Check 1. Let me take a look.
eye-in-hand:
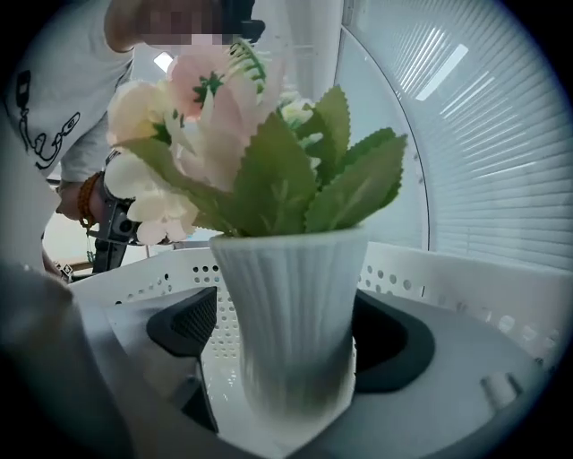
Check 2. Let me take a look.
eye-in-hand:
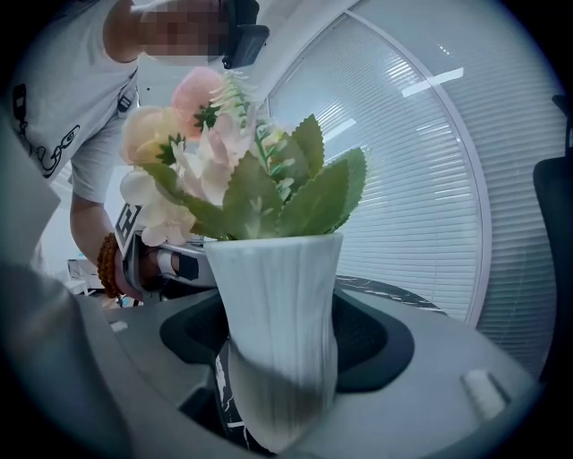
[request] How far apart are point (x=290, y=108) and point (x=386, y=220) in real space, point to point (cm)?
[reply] roughly 105.6 centimetres
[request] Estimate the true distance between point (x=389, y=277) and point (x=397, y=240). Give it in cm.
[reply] ~16.4 centimetres
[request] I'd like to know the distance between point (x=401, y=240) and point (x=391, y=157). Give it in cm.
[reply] Somewhere around 38.3 centimetres.
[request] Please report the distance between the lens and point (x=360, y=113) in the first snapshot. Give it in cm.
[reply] The camera is 71.4 centimetres from point (x=360, y=113) in the first snapshot.
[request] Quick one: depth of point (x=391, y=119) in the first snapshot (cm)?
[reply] I'd say 47.4 centimetres.
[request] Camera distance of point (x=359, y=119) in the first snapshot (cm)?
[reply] Around 75.1 centimetres.
